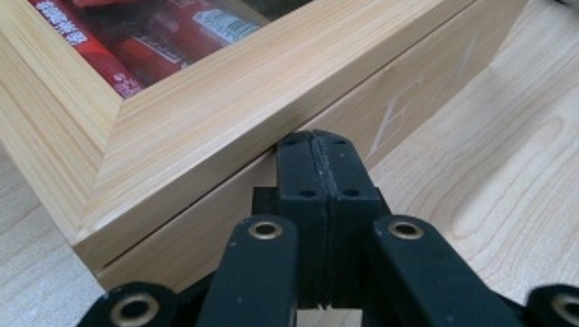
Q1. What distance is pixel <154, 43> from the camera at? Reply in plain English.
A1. Measured from the camera, pixel <154, 43> is 134 mm away.

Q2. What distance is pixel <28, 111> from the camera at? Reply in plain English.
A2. Measured from the camera, pixel <28, 111> is 81 mm away.

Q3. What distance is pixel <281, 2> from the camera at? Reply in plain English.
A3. Measured from the camera, pixel <281, 2> is 137 mm away.

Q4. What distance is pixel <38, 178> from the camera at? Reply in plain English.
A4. Measured from the camera, pixel <38, 178> is 72 mm away.

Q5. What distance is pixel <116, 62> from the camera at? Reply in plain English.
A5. Measured from the camera, pixel <116, 62> is 111 mm away.

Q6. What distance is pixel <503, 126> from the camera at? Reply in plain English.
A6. Measured from the camera, pixel <503, 126> is 214 mm away.

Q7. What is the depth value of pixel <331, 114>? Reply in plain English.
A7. Relative to the camera, pixel <331, 114> sits at a depth of 96 mm.

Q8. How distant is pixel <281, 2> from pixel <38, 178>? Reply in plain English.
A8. Between pixel <38, 178> and pixel <281, 2>, the distance is 97 mm.

